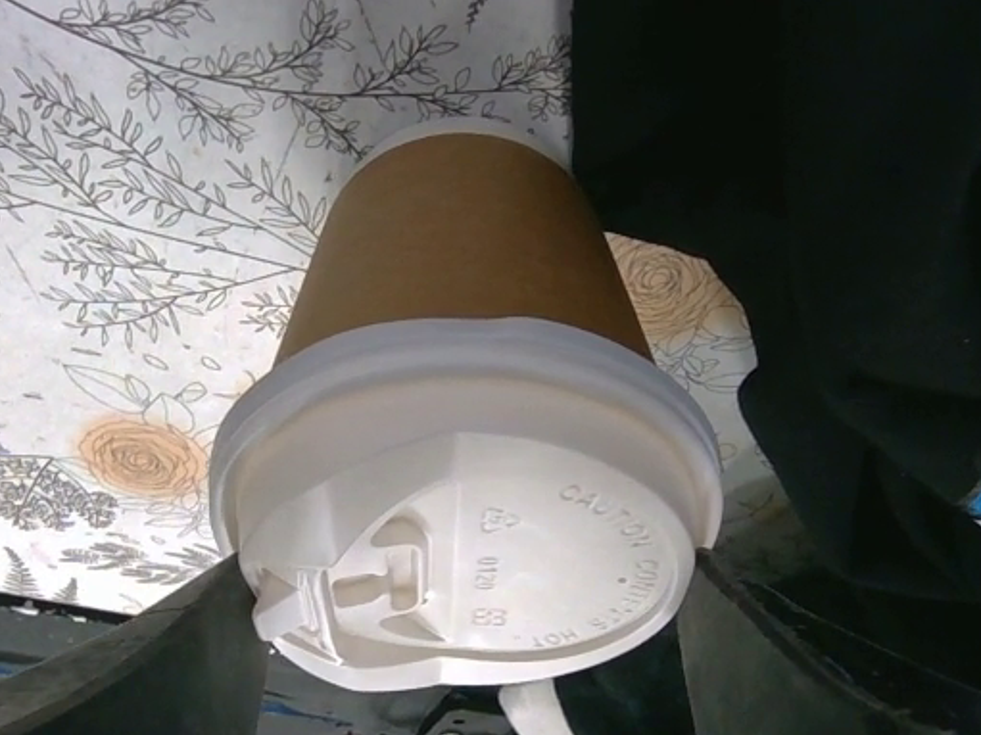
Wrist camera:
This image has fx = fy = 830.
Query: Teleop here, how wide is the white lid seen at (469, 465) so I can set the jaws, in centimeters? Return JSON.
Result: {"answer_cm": 7.8}
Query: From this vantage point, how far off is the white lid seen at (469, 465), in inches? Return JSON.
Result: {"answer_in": 4.5}
